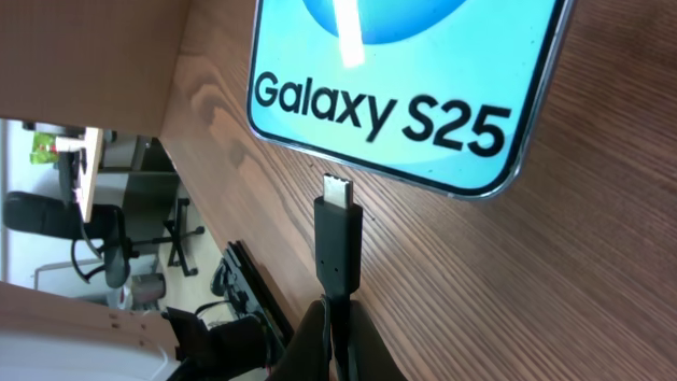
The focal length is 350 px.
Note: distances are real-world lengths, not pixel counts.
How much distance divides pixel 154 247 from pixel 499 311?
2717 millimetres

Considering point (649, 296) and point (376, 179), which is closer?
point (649, 296)

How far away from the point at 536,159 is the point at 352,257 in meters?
0.203

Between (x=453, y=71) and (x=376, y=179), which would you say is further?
(x=376, y=179)

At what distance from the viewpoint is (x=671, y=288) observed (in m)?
0.195

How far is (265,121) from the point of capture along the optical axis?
0.091 m

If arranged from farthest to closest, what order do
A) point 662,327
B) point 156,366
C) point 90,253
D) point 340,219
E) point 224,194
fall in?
point 90,253 > point 224,194 > point 156,366 > point 662,327 > point 340,219

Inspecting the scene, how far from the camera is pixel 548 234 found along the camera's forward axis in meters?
0.237

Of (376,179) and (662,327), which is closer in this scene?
(662,327)

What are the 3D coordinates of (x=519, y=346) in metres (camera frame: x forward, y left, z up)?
(0.251, -0.131, -0.113)

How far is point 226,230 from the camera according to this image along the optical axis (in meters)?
0.553

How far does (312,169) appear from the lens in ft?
1.332

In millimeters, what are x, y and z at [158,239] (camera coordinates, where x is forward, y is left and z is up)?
(2349, 1215, -332)

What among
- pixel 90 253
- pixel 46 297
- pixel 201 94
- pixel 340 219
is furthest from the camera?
pixel 90 253

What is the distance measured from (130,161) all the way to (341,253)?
2305 mm

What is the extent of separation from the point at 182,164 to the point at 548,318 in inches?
24.91

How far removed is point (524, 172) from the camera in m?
0.247

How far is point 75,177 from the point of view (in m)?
1.792

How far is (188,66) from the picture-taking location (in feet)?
2.098

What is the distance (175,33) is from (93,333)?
56.4cm

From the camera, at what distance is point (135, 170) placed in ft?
6.815

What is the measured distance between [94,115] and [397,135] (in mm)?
758

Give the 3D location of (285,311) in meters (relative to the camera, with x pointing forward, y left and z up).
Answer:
(0.446, 0.067, -0.155)
